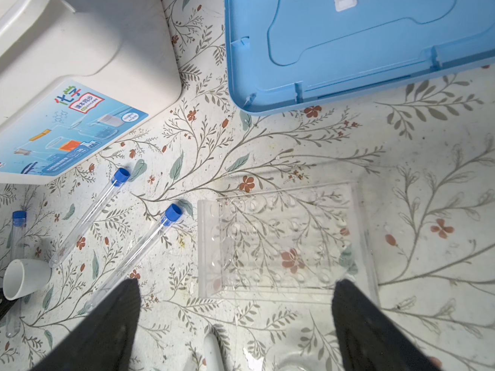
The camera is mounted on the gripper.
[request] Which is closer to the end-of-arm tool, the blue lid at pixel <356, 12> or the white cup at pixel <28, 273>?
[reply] blue lid
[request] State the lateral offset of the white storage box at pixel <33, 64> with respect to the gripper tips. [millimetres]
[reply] left 152
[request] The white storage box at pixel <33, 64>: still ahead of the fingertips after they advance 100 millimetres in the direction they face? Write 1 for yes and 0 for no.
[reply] 1
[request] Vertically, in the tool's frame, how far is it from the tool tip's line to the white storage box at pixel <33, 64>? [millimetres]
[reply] up 56
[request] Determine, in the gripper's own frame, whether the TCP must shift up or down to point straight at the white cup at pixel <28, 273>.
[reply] down
